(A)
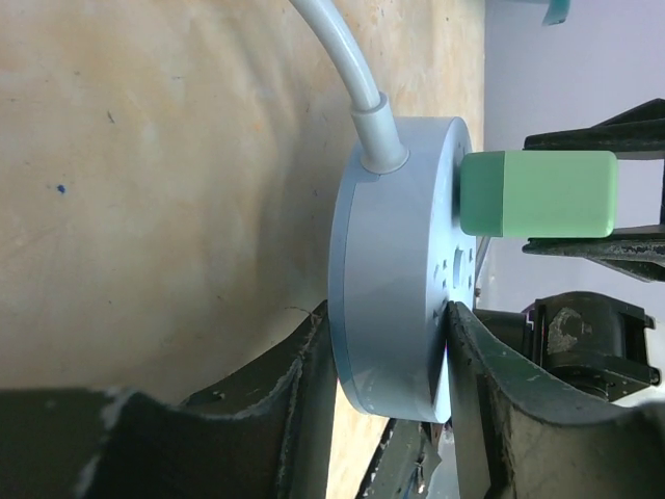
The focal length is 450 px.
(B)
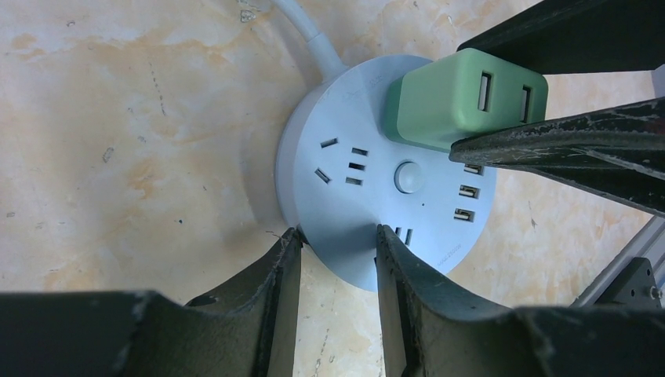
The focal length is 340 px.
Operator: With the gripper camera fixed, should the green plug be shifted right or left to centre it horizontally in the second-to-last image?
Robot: Left.
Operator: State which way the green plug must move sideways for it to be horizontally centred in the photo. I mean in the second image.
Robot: Left.
